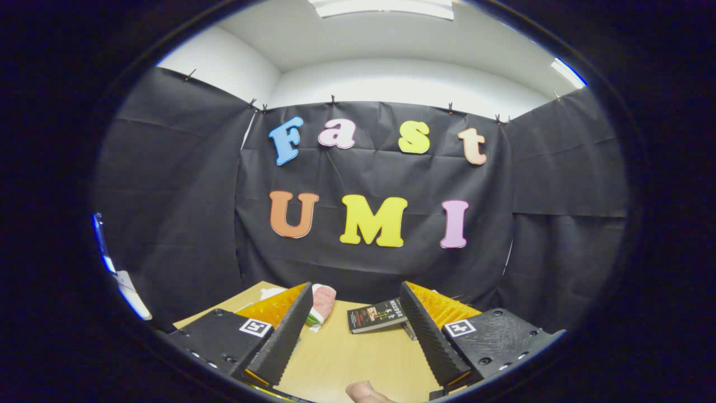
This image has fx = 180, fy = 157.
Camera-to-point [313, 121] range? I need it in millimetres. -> about 1125 mm
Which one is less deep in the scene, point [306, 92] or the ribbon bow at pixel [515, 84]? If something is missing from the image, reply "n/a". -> n/a
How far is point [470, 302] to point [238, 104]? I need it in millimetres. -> about 2270 mm
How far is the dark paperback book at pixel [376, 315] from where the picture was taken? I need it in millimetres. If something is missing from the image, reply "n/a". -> about 611 mm
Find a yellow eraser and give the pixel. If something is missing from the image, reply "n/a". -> n/a
